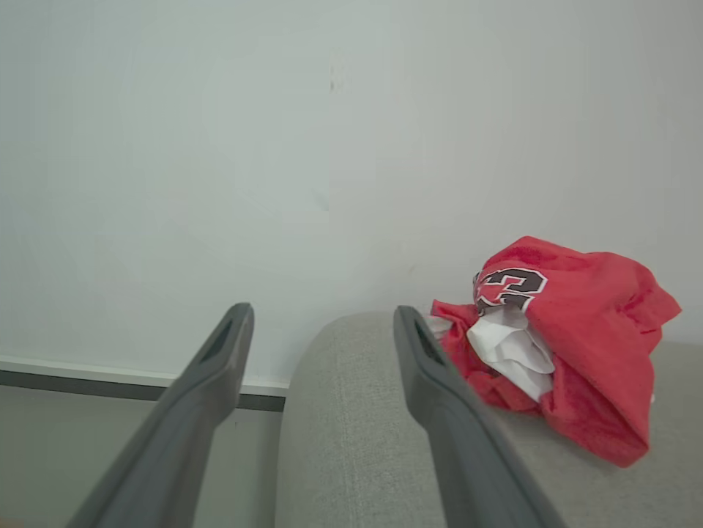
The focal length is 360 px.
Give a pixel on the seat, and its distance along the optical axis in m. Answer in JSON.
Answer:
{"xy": [359, 440], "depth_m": 0.291}

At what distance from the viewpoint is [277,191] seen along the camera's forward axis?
53.5 centimetres

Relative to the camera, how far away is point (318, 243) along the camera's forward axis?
576 millimetres

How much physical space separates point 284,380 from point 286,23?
0.573 meters

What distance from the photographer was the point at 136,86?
45.9cm

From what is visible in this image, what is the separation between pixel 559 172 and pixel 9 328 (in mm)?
953

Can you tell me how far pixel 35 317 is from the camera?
0.567m

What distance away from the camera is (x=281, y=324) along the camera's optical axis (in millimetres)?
630

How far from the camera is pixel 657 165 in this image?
1.919 ft

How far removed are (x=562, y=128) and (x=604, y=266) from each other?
0.953 feet

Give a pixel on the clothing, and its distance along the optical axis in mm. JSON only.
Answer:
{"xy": [563, 358], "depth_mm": 267}

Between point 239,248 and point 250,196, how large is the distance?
0.087m

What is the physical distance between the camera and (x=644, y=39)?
19.97 inches

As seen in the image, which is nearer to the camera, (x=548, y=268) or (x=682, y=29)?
(x=548, y=268)

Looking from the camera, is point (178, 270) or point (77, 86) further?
point (178, 270)

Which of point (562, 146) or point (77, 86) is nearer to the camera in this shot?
point (77, 86)

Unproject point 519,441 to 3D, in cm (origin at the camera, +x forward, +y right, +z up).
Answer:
(28.3, 13.5, -14.3)

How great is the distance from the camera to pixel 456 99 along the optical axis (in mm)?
514

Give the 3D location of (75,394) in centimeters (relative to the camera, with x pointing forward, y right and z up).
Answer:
(63.0, -53.3, -25.1)
